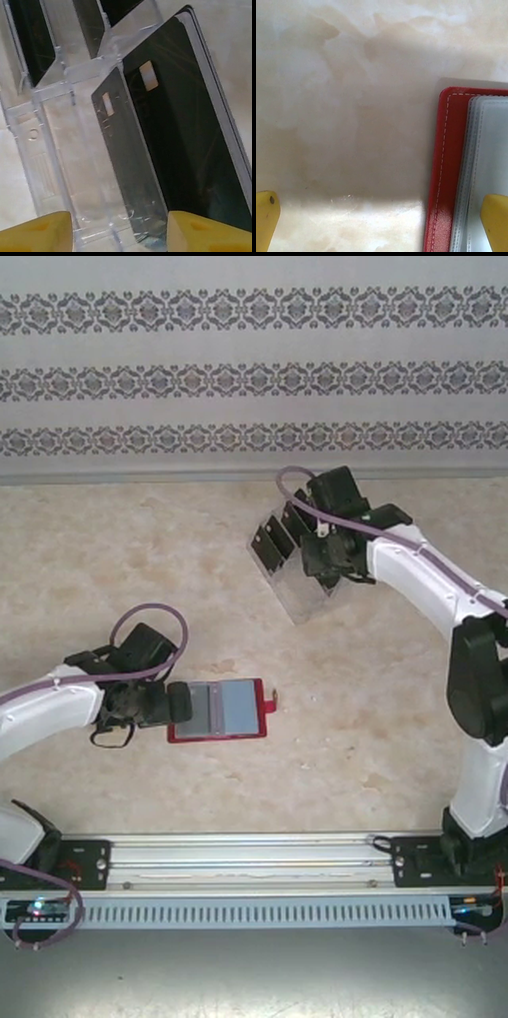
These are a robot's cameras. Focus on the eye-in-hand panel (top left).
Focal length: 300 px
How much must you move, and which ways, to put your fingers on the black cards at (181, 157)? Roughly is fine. Right: 24 mm, up: 8 mm, forward: 27 mm
